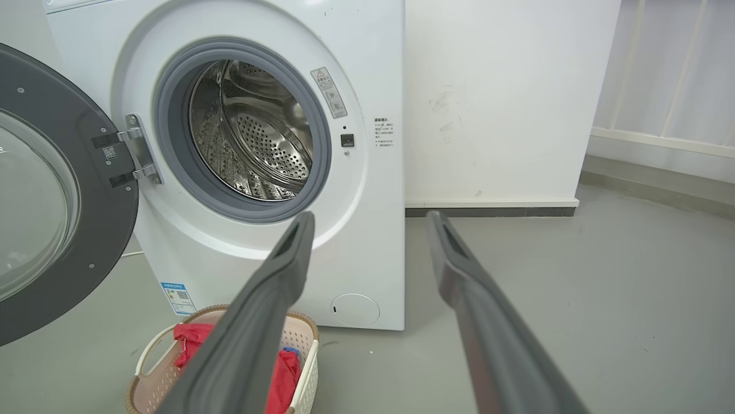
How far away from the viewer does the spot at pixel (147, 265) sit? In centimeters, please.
approximately 102.5 cm
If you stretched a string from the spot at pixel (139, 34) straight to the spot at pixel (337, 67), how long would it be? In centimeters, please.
approximately 33.5 cm
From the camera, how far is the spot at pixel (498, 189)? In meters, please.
approximately 1.099 m
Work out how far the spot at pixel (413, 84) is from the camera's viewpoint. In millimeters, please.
approximately 960 mm
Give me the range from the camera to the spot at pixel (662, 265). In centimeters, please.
approximately 82.4 cm
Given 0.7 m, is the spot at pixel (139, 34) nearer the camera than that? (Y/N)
Y
